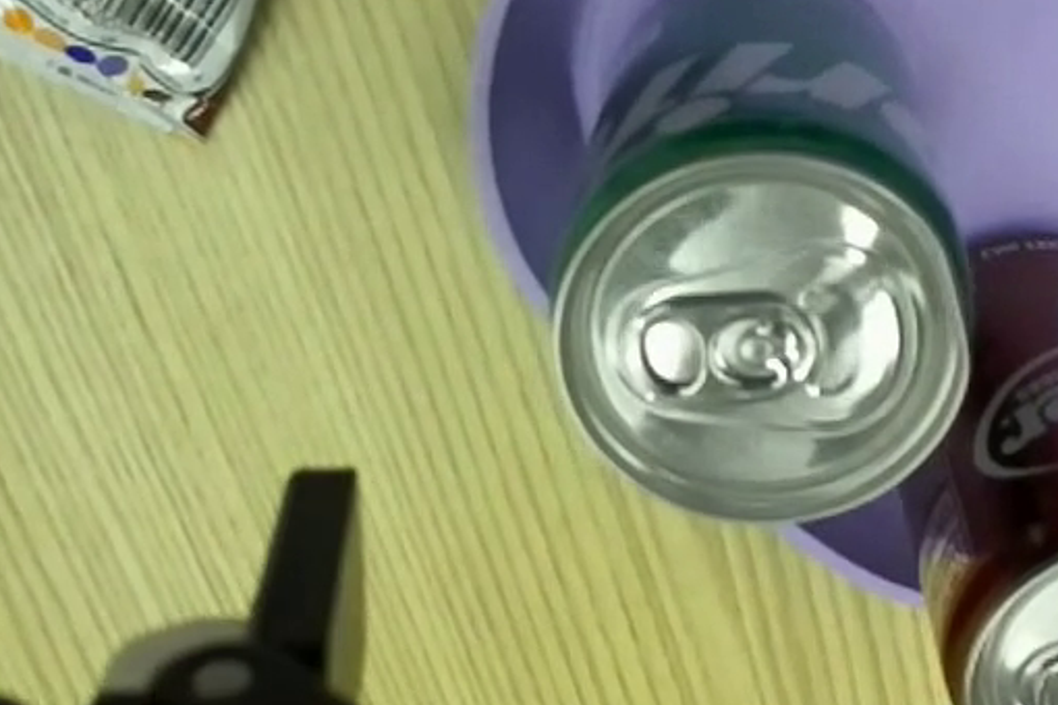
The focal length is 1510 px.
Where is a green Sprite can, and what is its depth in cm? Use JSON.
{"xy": [762, 280], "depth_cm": 19.3}
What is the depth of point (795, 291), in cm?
19.3
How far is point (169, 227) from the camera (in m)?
0.320
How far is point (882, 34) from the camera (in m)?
0.263
